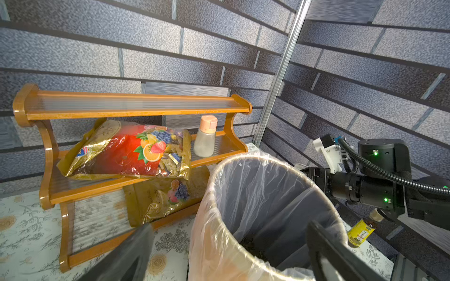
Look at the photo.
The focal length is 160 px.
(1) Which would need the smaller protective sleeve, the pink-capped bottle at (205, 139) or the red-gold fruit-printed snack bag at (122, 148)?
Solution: The pink-capped bottle
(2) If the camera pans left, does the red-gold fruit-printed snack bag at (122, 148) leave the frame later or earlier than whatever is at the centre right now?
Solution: Later
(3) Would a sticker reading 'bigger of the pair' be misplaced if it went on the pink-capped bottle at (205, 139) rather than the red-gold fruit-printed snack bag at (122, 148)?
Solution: Yes
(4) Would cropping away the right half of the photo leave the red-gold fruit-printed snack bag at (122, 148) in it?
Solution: Yes
